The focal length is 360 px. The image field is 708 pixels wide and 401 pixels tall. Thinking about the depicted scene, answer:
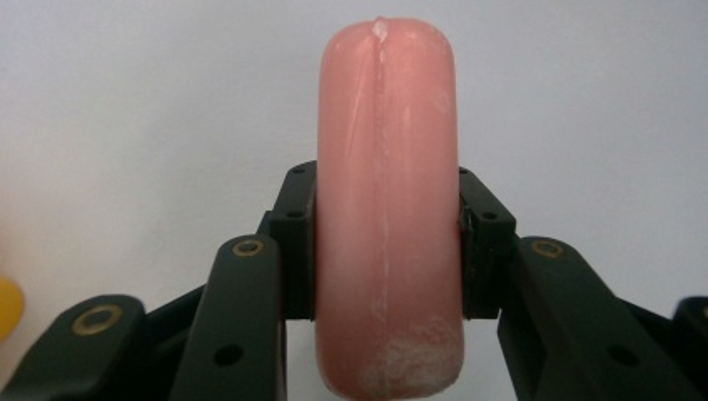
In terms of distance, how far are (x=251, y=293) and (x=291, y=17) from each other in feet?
0.54

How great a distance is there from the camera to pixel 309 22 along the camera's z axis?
0.600ft

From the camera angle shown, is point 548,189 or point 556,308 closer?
point 556,308

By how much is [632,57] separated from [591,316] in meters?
0.20

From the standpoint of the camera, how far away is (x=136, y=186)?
0.539 feet

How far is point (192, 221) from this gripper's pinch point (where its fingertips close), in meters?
0.10

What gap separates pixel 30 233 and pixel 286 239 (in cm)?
15.1

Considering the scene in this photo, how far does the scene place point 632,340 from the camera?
51 millimetres

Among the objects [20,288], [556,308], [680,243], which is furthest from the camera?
[680,243]

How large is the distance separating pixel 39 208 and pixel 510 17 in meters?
0.24

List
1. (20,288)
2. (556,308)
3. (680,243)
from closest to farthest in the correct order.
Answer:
(556,308) → (20,288) → (680,243)

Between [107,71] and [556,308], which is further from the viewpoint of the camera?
[107,71]

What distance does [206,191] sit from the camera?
0.544 ft

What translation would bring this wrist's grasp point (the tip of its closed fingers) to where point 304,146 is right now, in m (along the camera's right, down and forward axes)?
(-0.028, -0.021, 0.064)

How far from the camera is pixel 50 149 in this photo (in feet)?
0.54

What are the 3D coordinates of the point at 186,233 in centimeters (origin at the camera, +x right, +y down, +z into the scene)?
(-7.5, 1.4, 16.2)

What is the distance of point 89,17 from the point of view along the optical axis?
0.583ft

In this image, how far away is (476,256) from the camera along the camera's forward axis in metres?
0.07

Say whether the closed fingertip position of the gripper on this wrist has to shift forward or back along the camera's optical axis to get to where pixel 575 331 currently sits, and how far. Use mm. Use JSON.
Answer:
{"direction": "back", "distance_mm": 55}

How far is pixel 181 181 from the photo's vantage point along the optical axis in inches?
6.53

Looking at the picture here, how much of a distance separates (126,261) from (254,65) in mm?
108

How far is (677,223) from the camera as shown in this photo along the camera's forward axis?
0.578 ft

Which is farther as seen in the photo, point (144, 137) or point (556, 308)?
point (144, 137)

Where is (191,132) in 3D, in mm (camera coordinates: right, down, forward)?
(-77, -32, 170)

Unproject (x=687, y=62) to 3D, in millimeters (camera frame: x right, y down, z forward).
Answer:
(176, -73, 191)

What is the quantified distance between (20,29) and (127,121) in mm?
71

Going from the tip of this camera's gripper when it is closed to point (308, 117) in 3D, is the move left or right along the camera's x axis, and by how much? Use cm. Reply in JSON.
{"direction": "left", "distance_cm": 2.7}
